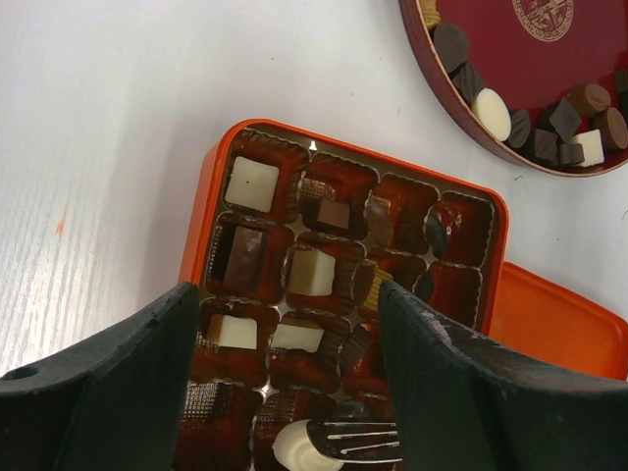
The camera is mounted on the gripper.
(1) To close the horizontal gap between the orange lid and the gripper by moving only the orange lid, should it be shifted left or right?
Solution: Left.
(2) In normalised coordinates running from -1 at the right edge to +1 at the left edge, is the gold emblem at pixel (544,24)'s horizontal coordinate positive or negative?
Solution: Negative.
(3) If the orange lid were slid straight up to the top edge of the photo, would it still be in the right half?
Solution: Yes.
(4) If grasping right here misses the gold emblem, should the retry be further to the left or right in the camera view?
Solution: Right.
(5) Using screen coordinates where y increases downward, is the dy needed to move a cursor from the orange lid to the gold emblem negative or positive?
Solution: Negative.
